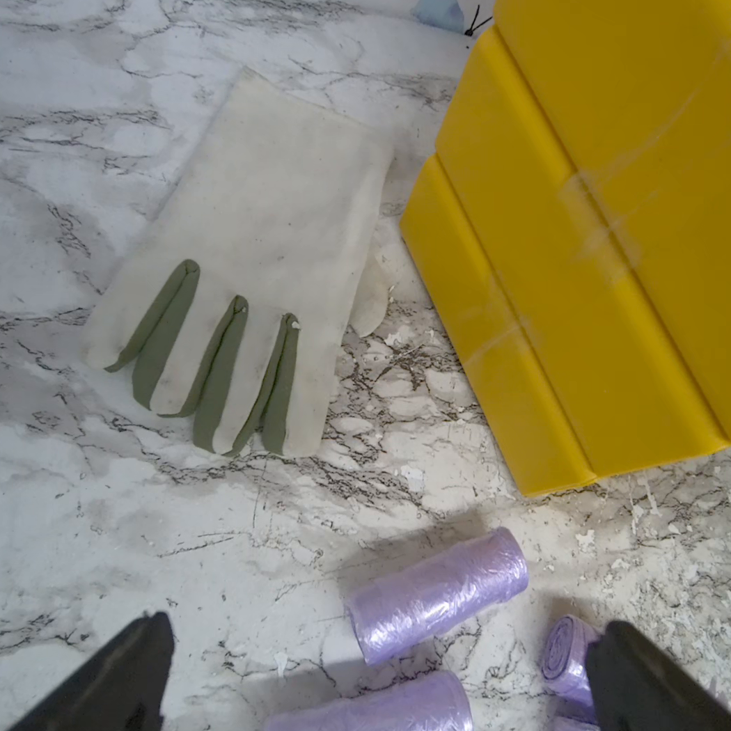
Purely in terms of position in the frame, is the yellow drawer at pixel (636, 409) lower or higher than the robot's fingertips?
higher
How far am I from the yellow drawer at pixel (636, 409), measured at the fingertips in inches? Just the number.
6.2
